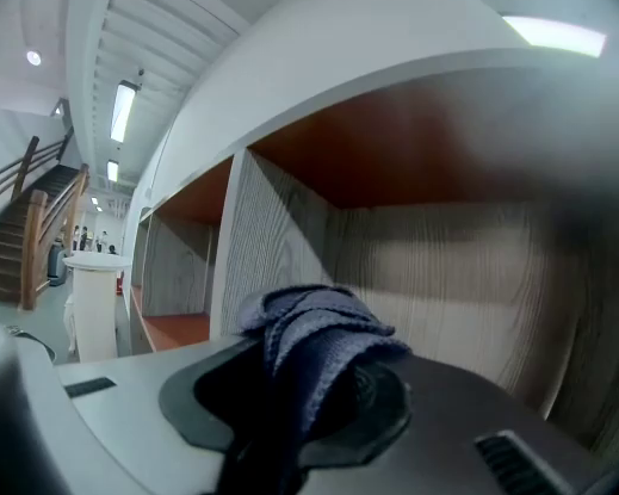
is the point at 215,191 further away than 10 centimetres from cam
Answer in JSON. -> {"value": true}
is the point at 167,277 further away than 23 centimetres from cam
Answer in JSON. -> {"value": true}
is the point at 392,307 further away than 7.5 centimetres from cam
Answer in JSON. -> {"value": true}
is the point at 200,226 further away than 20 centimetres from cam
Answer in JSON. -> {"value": true}
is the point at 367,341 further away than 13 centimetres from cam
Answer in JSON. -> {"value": false}
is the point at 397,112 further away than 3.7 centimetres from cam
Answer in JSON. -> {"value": true}
